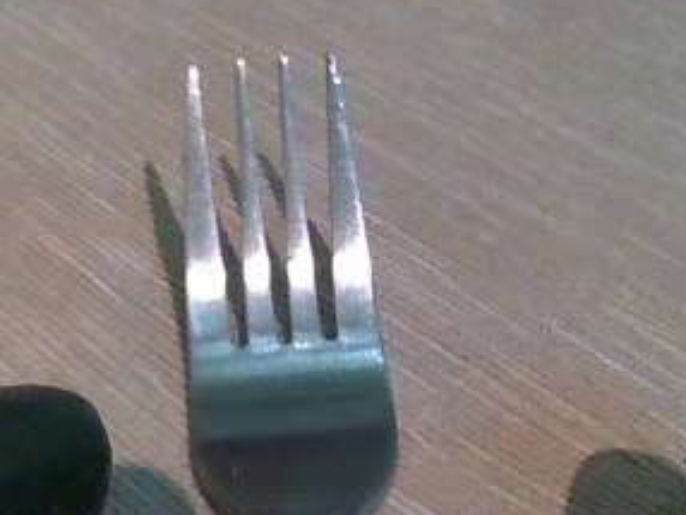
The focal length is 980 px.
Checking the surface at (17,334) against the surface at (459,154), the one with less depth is the surface at (17,334).
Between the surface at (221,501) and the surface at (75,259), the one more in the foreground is the surface at (221,501).
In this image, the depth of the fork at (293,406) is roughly 12.0 cm.
